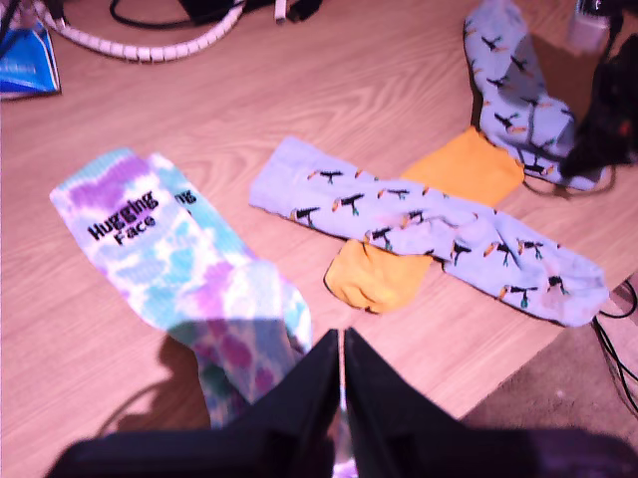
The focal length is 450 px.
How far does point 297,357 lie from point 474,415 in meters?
0.900

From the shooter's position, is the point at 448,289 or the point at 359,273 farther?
the point at 448,289

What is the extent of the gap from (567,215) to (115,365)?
395 mm

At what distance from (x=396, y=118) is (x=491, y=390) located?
0.263 metres

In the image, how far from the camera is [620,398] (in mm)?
1115

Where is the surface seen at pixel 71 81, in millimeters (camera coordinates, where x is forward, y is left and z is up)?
(421, 237, 152)

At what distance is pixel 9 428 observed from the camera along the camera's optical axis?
0.951 ft

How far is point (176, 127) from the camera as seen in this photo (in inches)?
16.15

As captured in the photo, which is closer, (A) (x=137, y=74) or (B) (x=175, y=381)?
(B) (x=175, y=381)

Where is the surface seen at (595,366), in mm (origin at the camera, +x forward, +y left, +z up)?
(1143, -680, -309)

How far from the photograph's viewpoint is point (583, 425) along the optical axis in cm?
107.6

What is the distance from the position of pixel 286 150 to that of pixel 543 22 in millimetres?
368

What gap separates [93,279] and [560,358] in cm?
114.1

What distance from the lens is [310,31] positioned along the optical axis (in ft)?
1.595

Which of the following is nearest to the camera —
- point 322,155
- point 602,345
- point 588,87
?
point 322,155

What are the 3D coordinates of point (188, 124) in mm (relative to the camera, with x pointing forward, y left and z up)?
(413, 125, 109)

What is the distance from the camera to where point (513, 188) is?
411 mm

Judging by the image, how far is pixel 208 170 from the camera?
394 millimetres

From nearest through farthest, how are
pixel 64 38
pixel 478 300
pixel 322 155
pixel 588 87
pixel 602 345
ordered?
pixel 478 300 → pixel 322 155 → pixel 64 38 → pixel 588 87 → pixel 602 345

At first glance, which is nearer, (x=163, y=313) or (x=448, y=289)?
(x=163, y=313)

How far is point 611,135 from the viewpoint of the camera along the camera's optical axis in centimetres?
35.1

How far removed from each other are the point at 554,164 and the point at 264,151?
26.4 centimetres

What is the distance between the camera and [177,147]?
0.401m
